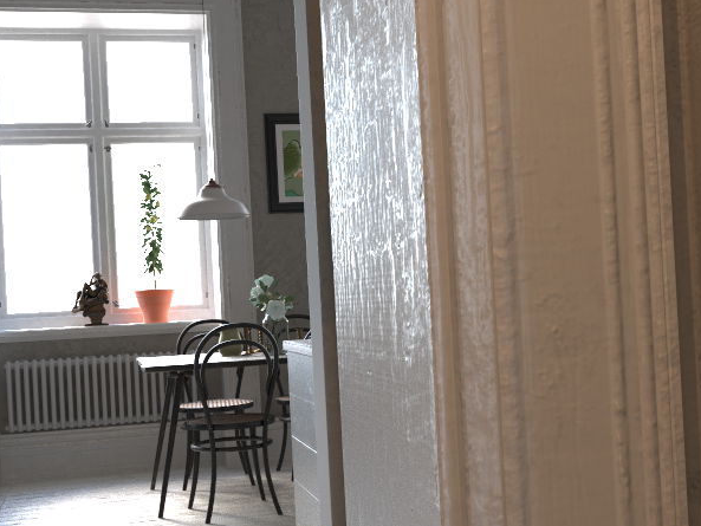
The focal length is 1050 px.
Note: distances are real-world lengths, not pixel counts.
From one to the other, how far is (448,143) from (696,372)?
312 millimetres

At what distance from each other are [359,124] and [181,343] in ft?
18.3

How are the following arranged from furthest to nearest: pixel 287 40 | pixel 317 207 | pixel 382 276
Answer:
pixel 287 40 → pixel 317 207 → pixel 382 276

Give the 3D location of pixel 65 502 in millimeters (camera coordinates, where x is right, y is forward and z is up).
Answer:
(-1494, 5482, -1260)

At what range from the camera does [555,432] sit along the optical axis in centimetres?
86

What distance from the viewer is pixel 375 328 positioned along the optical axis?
1052 millimetres

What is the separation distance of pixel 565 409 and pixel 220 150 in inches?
223

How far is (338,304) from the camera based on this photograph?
1210mm

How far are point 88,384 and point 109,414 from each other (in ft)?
0.82

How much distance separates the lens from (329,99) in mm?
1213

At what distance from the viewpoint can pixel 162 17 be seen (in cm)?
643

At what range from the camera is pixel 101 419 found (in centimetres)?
632

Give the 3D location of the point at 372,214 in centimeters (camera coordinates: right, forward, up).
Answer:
(2, 104, 5)

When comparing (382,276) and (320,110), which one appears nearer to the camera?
(382,276)

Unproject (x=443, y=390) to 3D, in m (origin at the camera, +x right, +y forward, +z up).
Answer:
(0.08, 0.87, -0.11)

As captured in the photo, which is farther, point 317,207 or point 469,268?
point 317,207

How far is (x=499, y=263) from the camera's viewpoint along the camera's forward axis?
0.86 meters

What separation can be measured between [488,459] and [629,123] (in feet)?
1.01

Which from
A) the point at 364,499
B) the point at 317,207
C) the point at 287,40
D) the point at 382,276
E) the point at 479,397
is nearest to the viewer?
the point at 479,397

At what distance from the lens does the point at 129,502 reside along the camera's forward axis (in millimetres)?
5395

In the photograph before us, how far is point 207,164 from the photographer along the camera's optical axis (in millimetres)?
6741

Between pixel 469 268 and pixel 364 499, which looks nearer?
pixel 469 268

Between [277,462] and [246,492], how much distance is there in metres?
0.87
